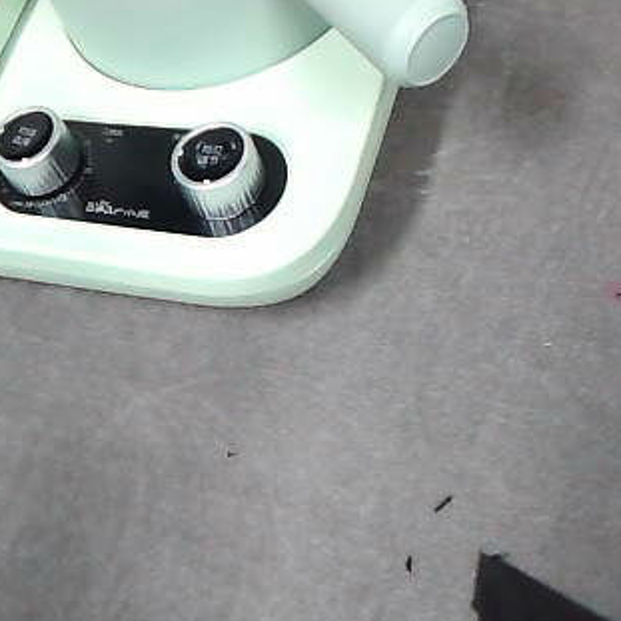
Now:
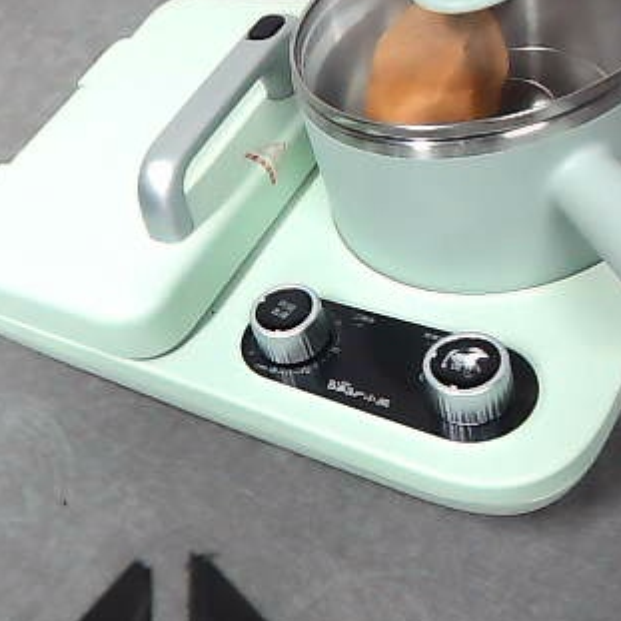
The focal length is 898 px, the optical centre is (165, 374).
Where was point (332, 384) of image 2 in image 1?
[91, 206]
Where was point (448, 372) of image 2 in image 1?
[197, 168]
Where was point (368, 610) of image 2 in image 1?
[169, 424]
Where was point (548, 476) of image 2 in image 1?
[309, 250]
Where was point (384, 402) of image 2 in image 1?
[144, 213]
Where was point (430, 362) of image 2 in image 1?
[178, 161]
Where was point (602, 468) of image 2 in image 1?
[365, 239]
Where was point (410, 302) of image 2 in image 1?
[155, 106]
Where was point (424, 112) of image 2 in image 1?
out of view
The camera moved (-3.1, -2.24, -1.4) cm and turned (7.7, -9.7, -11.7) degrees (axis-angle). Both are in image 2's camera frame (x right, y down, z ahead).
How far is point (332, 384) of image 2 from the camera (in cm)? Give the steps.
In image 1: (91, 206)
Lens distortion: small
Without the rotation = (91, 206) rotated by (-7.7, 9.7, 11.7) degrees = (266, 332)
Disparity in x = 266 - 332 = -66 px
Pixels from centre = 266 - 165 = 101 px
Depth = (focal length * move right - pixels from centre * move ahead) / disparity = (898 * (-3.1) - 101 * (-1.4)) / (-66) = (-2783.8 - (-141.4)) / (-66) = -2642.4 / (-66) = 40.0 cm
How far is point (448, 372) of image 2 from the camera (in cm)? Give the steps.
In image 1: (197, 168)
Lens distortion: small
Without the rotation = (197, 168) rotated by (-7.7, 9.7, 11.7) degrees = (378, 314)
Disparity in x = 378 - 448 = -70 px
Pixels from centre = 378 - 165 = 213 px
Depth = (focal length * move right - pixels from centre * move ahead) / disparity = (898 * (-3.1) - 213 * (-1.4)) / (-70) = (-2783.8 - (-298.2)) / (-70) = -2485.6 / (-70) = 35.5 cm
